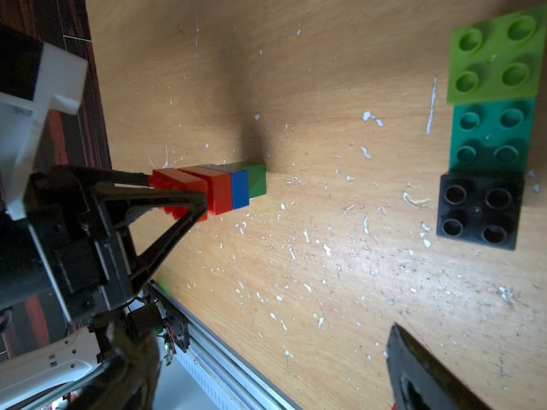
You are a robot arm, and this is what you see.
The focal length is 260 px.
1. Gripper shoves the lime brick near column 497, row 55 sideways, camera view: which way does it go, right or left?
right
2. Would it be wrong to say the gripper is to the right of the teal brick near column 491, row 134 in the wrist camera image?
yes
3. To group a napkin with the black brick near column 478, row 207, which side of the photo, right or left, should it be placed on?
right
